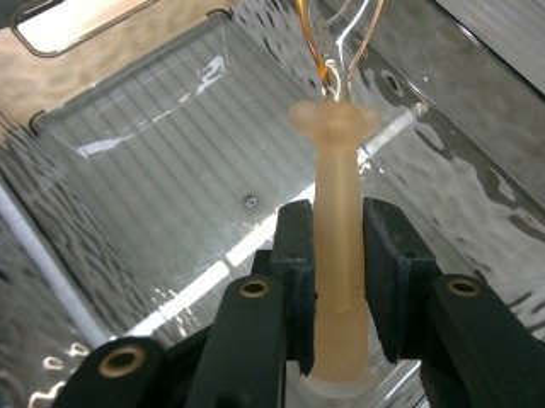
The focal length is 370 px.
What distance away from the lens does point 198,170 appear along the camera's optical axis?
22.4 cm

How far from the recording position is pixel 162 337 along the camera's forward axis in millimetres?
195

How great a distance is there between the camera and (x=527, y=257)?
15.9 cm

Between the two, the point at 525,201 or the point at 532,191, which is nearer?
the point at 525,201

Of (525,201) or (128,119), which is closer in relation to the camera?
(525,201)

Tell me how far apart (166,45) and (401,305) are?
0.789 feet

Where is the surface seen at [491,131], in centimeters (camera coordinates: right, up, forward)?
(11.8, 3.9, 18.8)

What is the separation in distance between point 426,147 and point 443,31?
58mm

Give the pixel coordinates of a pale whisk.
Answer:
[339, 204]

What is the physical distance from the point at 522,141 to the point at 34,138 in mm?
272

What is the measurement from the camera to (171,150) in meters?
0.23

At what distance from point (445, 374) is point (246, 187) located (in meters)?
0.17

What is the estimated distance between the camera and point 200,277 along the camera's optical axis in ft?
0.67

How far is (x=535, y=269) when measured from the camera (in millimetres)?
158

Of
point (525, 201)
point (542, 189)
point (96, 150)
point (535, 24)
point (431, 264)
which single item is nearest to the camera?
point (431, 264)

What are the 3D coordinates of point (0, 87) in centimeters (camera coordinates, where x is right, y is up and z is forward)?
(-14.4, 6.2, 21.0)

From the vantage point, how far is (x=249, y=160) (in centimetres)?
22.6

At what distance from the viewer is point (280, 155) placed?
22.7 cm
